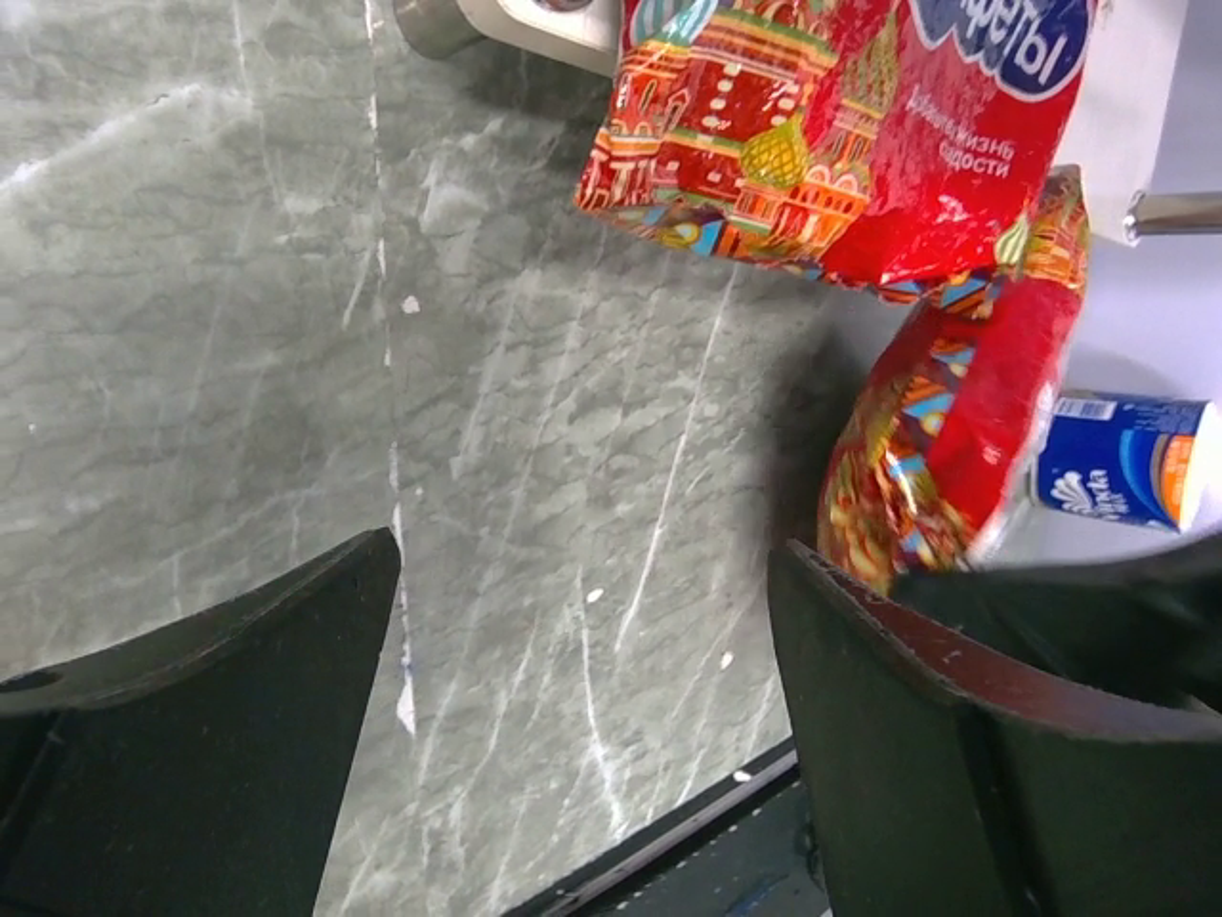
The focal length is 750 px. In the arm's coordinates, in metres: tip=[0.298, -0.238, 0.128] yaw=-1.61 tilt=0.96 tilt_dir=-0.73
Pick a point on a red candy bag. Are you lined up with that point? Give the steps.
Red candy bag: at (936, 447)
Spot straight below the gripper: (344, 465)
Gap right in the picture ≈ 0.179 m
Gap up in the picture ≈ 0.000 m
Picture right, in the arm's axes = (cos(yaw), sin(yaw)) = (cos(-1.61), sin(-1.61)) = (-0.039, -0.999)
Picture up, in the arm's axes = (-sin(yaw), cos(yaw)) = (0.999, -0.039)
Move = gap right × picture right + gap up × picture up = 0.179 × (-0.039, -0.999) + 0.000 × (0.999, -0.039) = (-0.007, -0.179) m
Target = tip + move = (0.298, -0.238) + (-0.007, -0.179) = (0.291, -0.417) m
Length of the move = √((-0.007)² + (-0.179)²) = 0.179 m
Lined up (within 0.02 m)? 0.179 ≥ 0.02, so no
